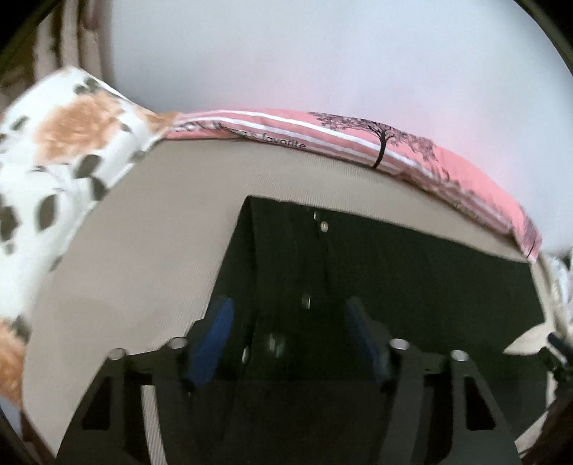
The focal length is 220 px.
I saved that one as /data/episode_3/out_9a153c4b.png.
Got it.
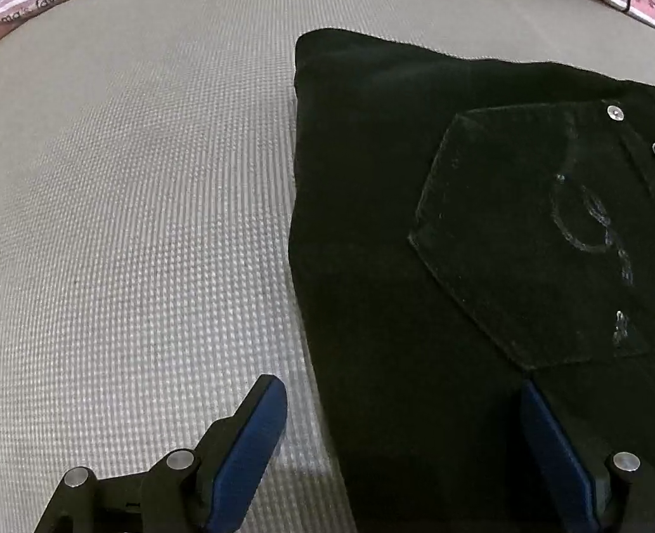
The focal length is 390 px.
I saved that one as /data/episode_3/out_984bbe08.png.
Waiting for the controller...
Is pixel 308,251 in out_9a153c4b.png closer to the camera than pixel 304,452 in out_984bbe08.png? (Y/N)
N.

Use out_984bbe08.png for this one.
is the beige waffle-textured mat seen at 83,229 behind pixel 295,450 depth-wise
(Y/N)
Y.

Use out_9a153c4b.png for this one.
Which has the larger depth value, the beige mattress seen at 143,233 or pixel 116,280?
The beige mattress seen at 143,233.

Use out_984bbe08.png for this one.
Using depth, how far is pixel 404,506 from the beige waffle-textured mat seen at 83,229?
About 0.187 metres.

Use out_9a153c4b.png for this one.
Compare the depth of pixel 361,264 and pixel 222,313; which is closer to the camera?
Pixel 222,313.

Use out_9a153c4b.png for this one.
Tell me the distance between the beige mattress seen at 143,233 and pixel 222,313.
About 0.190 metres.

